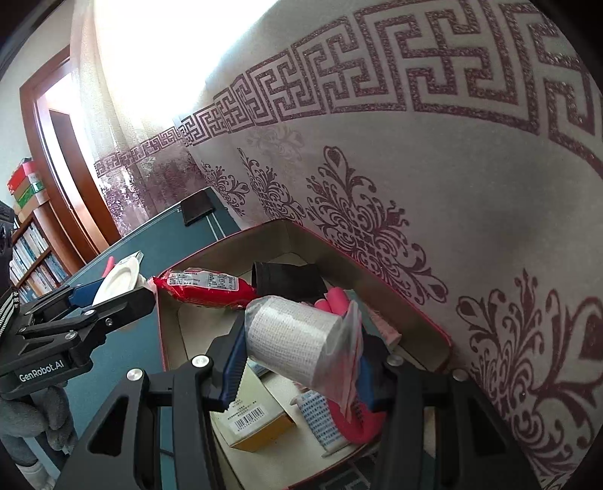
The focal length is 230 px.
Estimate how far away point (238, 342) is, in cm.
9.2
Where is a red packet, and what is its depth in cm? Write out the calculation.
Pixel: (205, 286)
Endpoints: (201, 306), (207, 270)
Apparent size = √((207 - 201)² + (306 - 270)²) = 36 px
Physical size ≈ 3.8 cm
Distance = focal length · physical size / apparent size = 230 · 3.8 / 36 = 24.3 cm
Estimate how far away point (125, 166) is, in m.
0.508
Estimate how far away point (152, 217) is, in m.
0.621
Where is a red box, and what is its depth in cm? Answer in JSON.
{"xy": [426, 320], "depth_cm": 14.0}
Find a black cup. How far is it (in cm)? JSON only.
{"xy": [286, 281], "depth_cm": 22.1}
